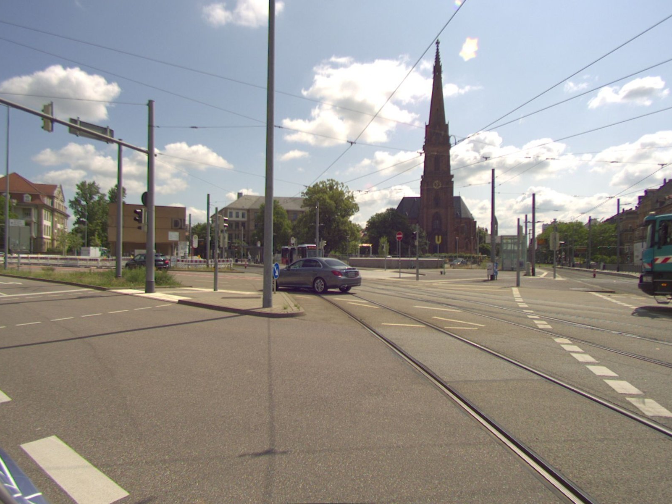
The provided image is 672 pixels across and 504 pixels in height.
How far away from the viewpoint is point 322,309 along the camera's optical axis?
11755mm

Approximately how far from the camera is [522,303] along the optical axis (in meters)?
13.9

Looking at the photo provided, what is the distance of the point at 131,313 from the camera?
11.1 m

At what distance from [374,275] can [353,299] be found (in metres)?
1.80

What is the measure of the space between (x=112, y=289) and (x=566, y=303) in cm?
1758

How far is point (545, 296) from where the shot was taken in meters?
16.9

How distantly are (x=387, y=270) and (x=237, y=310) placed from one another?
45.4 m

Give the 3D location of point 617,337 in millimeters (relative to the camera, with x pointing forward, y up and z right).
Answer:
(7782, -1536, 5186)

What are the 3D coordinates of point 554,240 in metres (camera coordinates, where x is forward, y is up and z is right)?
(34.59, 0.91, 17.89)

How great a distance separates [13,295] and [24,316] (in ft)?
23.5

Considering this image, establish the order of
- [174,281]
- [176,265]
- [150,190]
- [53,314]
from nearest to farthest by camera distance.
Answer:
[53,314] < [150,190] < [174,281] < [176,265]

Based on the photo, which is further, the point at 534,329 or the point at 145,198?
the point at 145,198

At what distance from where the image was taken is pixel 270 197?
1093 cm

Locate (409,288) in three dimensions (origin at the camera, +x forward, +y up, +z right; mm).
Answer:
(21303, -1795, 3726)

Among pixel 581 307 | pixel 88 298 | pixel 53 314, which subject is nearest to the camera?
pixel 53 314

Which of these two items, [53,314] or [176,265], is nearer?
[53,314]

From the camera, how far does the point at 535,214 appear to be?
3786 centimetres

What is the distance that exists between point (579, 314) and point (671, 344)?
399 cm

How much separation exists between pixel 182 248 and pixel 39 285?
25.8 metres

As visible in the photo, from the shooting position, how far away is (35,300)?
46.0ft

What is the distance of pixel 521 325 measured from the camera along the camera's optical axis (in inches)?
359

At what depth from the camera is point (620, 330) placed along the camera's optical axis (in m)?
8.78

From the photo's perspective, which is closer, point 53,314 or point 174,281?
point 53,314
